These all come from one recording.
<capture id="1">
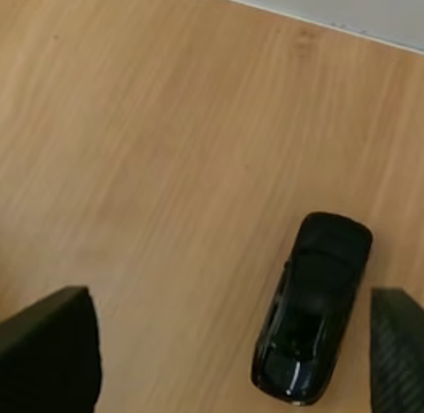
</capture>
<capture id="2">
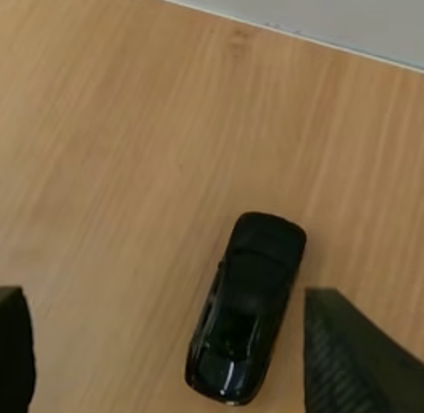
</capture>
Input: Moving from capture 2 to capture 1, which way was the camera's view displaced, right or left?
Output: left
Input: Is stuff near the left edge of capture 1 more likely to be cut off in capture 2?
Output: yes
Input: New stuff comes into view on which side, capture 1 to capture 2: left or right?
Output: right
